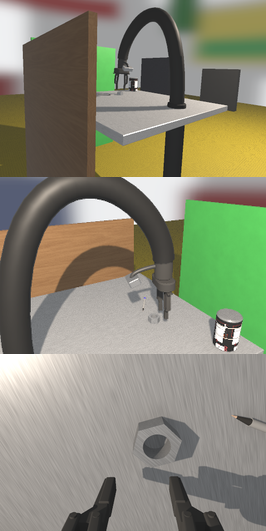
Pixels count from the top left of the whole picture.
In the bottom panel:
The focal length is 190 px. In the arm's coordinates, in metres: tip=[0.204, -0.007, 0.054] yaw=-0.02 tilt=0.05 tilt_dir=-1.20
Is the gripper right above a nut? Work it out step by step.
Nut: pixel (161, 452)
Where the gripper would land: (141, 463)
Offset right in the image ≈ 0.018 m
Offset up in the image ≈ 0.018 m
Image right, in the arm's axes = (cos(yaw), sin(yaw)) = (cos(-0.02), sin(-0.02)) = (1.000, -0.020)
Image up, in the arm's axes = (-sin(yaw), cos(yaw)) = (0.020, 1.000)
Move = offset right × image right + offset up × image up = 0.018 × (1.000, -0.020) + 0.018 × (0.020, 1.000) = (0.018, 0.018) m
New position = tip + move = (0.204, -0.007) + (0.018, 0.018) = (0.222, 0.011) m
Distance to move = √(0.018² + 0.018²) = 0.025 m
Lined up (within 0.02 m)? 0.025 ≥ 0.02, so no
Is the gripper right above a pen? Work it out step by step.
Pen: pixel (263, 427)
Where the gripper would land: (141, 463)
Offset right in the image ≈ 0.110 m
Offset up in the image ≈ 0.040 m
Image right, in the arm's axes = (cos(yaw), sin(yaw)) = (cos(-0.02), sin(-0.02)) = (1.000, -0.020)
Image up, in the arm's axes = (-sin(yaw), cos(yaw)) = (0.020, 1.000)
Move = offset right × image right + offset up × image up = 0.110 × (1.000, -0.020) + 0.040 × (0.020, 1.000) = (0.111, 0.038) m
New position = tip + move = (0.204, -0.007) + (0.111, 0.038) = (0.315, 0.031) m
Distance to move = √(0.111² + 0.038²) = 0.117 m
Lined up (within 0.02 m)? 0.117 ≥ 0.02, so no
